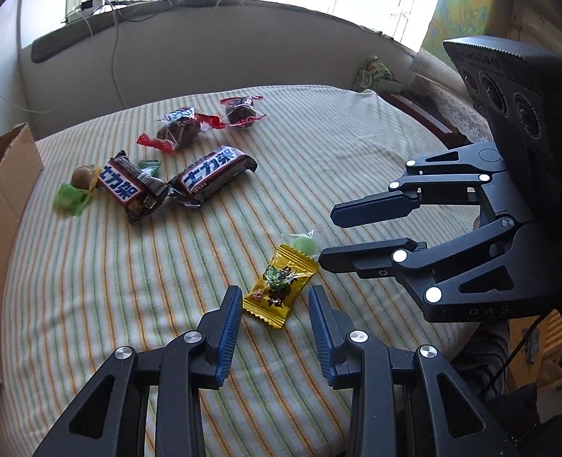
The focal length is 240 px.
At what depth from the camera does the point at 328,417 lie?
0.092 metres

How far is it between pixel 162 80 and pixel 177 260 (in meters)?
0.606

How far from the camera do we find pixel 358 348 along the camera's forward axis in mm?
70

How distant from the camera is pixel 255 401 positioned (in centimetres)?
9.5

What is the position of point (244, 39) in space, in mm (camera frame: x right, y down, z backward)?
(-100, -539, -510)

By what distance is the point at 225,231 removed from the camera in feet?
0.517

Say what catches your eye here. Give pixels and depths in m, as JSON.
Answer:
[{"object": "yellow candy packet", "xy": [279, 290], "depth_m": 0.127}, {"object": "green wrapped candy", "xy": [304, 243], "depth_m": 0.147}]

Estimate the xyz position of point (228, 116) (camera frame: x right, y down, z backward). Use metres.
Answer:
(-0.056, -0.122, -0.232)

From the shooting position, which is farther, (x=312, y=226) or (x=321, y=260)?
(x=312, y=226)

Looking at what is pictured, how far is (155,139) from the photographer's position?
189 millimetres

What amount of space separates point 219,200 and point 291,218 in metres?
0.057

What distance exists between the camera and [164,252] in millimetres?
138

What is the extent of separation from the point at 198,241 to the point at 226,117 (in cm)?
16.7

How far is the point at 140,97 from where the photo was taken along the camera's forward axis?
0.491 m

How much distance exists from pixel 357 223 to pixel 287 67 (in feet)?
2.377

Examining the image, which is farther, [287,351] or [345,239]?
[345,239]

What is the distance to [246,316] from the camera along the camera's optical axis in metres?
0.123

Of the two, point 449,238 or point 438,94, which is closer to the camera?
point 449,238
